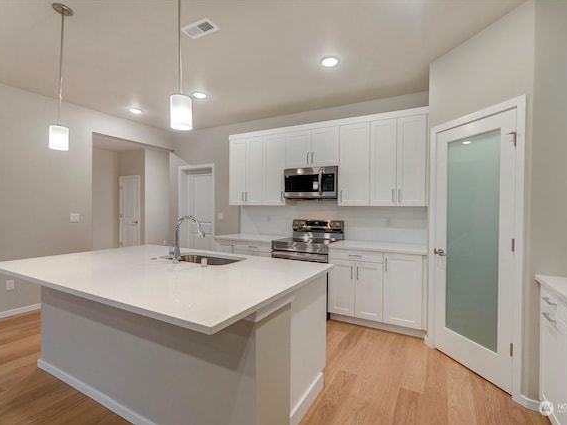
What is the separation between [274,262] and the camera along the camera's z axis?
2.18m

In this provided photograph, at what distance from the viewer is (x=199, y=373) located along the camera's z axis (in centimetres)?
151

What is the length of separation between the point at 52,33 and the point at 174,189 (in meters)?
3.39

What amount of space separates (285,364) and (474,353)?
171 cm

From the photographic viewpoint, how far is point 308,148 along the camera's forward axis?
12.3 ft

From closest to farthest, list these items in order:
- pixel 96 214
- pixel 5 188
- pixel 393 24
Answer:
pixel 393 24 < pixel 5 188 < pixel 96 214

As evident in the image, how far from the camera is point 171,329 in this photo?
5.20ft

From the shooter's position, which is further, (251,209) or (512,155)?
(251,209)

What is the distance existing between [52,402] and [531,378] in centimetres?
329

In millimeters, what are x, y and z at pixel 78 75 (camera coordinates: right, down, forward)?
(-2233, -1496, 3108)

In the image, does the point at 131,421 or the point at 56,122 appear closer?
the point at 131,421

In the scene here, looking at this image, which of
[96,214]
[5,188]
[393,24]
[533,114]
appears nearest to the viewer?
[533,114]

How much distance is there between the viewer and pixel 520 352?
185 centimetres

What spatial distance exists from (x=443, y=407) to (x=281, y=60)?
3.15 m

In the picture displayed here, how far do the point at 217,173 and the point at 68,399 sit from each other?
3650mm

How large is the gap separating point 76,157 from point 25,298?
1941 millimetres

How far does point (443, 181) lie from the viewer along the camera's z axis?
2535mm

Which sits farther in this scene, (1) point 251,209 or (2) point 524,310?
(1) point 251,209

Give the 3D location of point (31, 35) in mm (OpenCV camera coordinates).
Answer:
(-2131, -1500, 2427)

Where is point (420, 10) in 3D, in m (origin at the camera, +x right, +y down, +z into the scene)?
(1.00, -1.47, 1.99)

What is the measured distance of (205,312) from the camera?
1155mm

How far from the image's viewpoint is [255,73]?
3018 millimetres

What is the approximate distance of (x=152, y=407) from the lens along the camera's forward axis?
1.70 m
